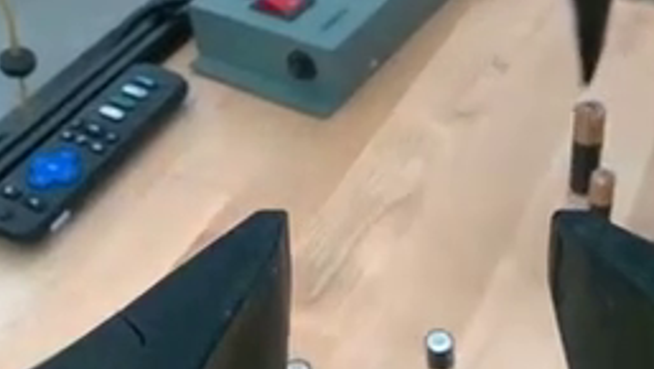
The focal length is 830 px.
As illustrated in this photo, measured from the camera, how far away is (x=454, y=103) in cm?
50.9

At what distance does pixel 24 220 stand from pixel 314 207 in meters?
0.15

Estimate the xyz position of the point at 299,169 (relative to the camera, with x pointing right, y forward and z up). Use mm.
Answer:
(-16, 475, 10)

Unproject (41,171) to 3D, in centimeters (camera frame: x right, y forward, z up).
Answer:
(-16.1, 47.2, 0.8)

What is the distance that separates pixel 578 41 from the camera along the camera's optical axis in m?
0.38

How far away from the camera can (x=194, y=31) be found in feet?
1.83

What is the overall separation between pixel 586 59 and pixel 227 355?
1.121 ft

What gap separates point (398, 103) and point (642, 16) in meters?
0.19

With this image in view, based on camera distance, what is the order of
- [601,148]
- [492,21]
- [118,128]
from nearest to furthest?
[601,148]
[118,128]
[492,21]

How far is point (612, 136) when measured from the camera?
46.8 centimetres

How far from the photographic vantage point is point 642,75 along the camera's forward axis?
1.658ft

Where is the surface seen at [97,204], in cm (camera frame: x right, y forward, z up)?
(-12.9, 47.4, -1.1)

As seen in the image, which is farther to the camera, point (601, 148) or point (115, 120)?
point (115, 120)

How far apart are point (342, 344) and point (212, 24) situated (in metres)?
0.26

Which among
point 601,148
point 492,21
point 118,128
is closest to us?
point 601,148

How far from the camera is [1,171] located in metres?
0.48

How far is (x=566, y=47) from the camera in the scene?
21.20 inches

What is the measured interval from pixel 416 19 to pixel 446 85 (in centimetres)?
7.2

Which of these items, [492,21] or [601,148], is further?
[492,21]

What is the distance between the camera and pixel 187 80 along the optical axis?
564mm

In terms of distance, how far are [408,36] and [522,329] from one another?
0.26 meters

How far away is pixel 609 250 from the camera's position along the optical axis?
93 millimetres
